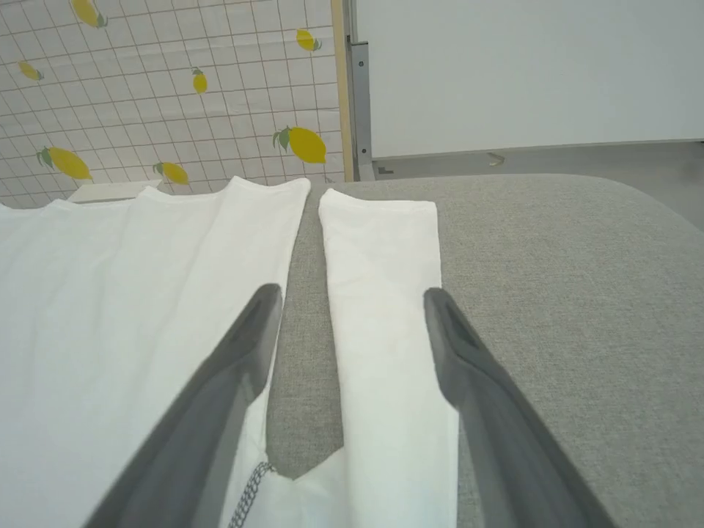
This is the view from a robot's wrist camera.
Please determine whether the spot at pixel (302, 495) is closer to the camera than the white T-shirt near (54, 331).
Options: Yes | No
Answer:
Yes
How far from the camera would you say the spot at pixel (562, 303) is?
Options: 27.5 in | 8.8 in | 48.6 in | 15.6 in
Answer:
8.8 in
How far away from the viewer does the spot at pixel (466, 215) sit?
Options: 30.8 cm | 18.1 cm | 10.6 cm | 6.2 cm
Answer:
30.8 cm
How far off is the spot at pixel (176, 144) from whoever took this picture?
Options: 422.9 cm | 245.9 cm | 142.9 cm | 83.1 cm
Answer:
83.1 cm
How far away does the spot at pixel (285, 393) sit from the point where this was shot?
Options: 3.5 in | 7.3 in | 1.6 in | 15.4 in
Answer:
7.3 in
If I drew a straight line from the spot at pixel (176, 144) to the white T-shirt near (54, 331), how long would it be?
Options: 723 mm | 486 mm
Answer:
723 mm
